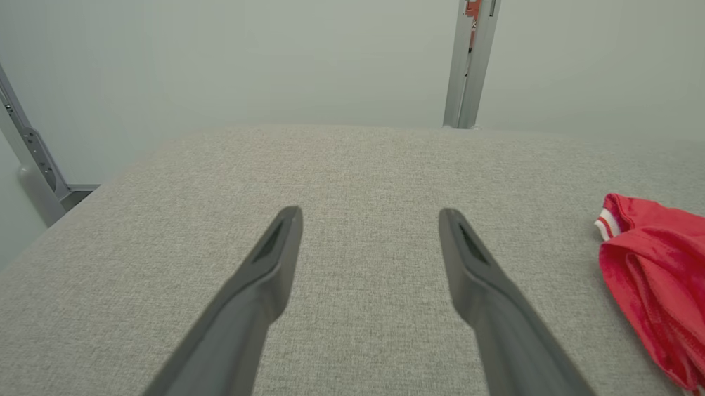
Tell me if point (154, 37) is nearer to the camera than 30 centimeters. Yes or no?
Answer: No.
Tell me if point (580, 168) is nearer to the camera than 60 centimeters. Yes or no?
Answer: Yes.
Tell me if point (635, 157) is nearer to the camera than 60 centimeters. Yes or no?
Answer: Yes.
Tell me if point (513, 114) is nearer to the camera than 140 centimeters. Yes or no?
Answer: Yes.
Tell me if point (138, 257) is nearer to the camera than 10 centimeters. Yes or no?
Answer: No.
Tell me if point (371, 114) is nearer to the camera than 30 centimeters. Yes or no?
Answer: No.
So how far away from us is point (38, 34) in this picture in cm? Reply in plain English.
Answer: The camera depth at point (38, 34) is 70.0 centimeters.
Please compute the straight-line distance between point (138, 257) and point (635, 157). [cm] Reply in plain English.
Answer: As the crow flies, point (138, 257) to point (635, 157) is 50.2 centimeters.
